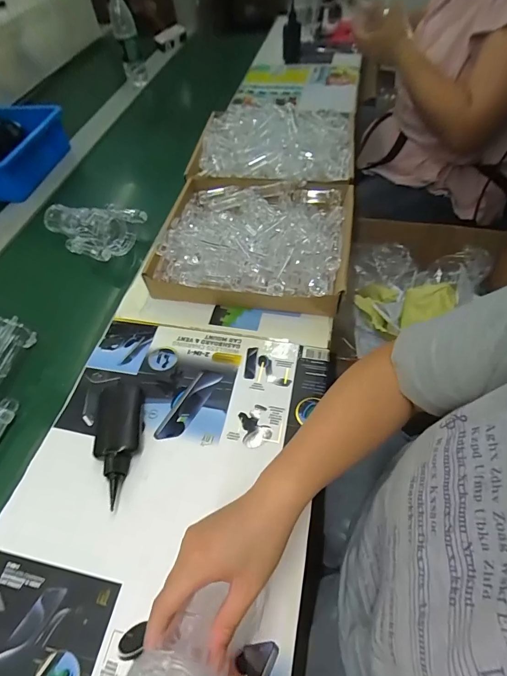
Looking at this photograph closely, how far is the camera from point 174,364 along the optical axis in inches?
20.30

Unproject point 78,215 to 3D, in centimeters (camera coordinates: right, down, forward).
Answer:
(-32.4, -22.7, 66.6)

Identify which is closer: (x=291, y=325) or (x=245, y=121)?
(x=291, y=325)

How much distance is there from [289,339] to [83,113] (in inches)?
58.09

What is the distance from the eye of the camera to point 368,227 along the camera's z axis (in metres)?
0.806

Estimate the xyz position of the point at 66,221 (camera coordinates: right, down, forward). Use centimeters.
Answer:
(-35.7, -22.4, 68.9)

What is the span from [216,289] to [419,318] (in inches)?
18.17

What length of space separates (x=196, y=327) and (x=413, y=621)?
0.419m

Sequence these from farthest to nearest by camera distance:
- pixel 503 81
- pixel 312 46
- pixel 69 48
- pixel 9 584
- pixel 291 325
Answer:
pixel 312 46
pixel 69 48
pixel 503 81
pixel 291 325
pixel 9 584

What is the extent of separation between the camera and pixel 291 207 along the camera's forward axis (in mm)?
671

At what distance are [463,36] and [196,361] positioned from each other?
761 mm

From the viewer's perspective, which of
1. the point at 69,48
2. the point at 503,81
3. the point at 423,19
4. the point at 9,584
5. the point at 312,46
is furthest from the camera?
the point at 312,46

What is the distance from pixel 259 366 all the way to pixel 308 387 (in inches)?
2.86

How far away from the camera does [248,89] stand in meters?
1.050

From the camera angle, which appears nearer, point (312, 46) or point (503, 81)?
point (503, 81)

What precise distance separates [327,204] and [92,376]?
0.497 m

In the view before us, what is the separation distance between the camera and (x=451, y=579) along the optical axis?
0.814ft

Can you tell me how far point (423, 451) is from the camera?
1.054 ft

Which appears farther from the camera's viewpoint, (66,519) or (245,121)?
(245,121)

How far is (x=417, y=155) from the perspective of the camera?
2.823ft

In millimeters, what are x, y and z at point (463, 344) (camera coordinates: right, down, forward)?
(178, 5, 316)

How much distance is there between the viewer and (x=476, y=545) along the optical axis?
24.3 centimetres

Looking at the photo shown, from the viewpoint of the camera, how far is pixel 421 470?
309mm
